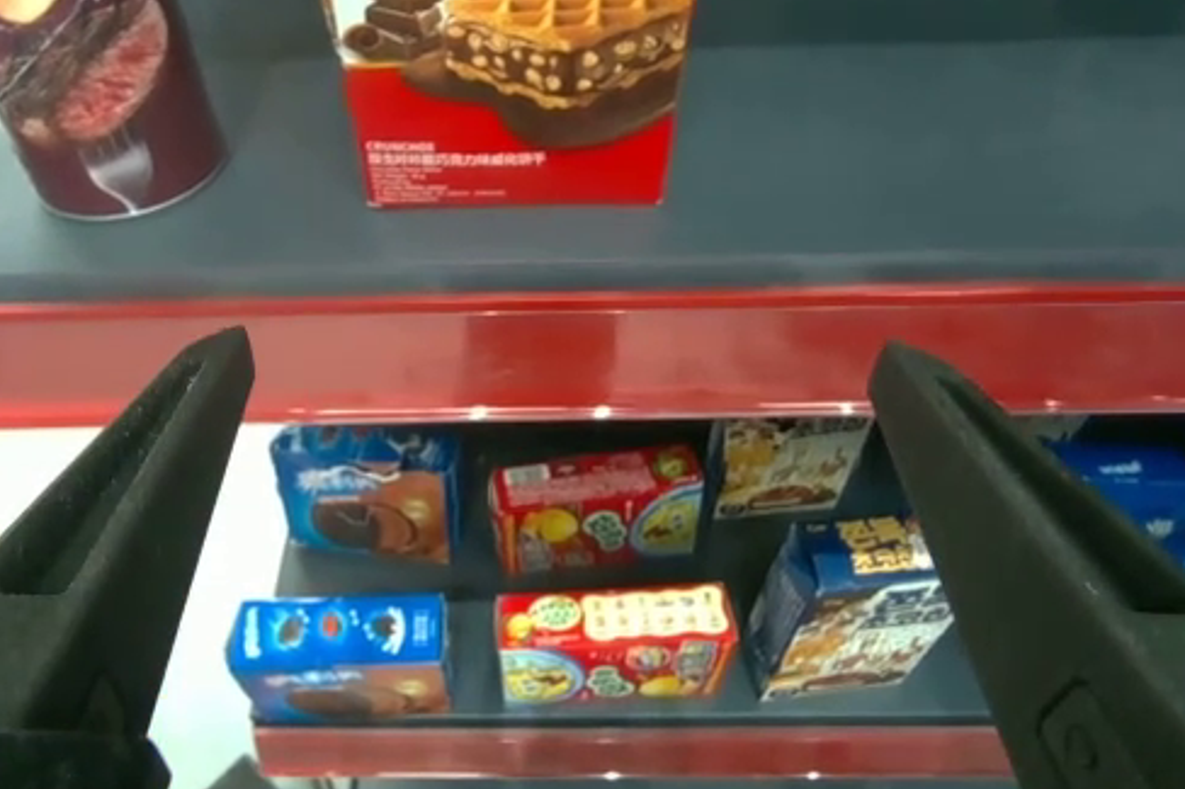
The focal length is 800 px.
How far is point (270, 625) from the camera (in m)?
0.502
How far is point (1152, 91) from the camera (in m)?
0.292
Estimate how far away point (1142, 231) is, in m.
0.239
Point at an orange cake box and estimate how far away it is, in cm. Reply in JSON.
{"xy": [613, 642], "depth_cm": 50.1}
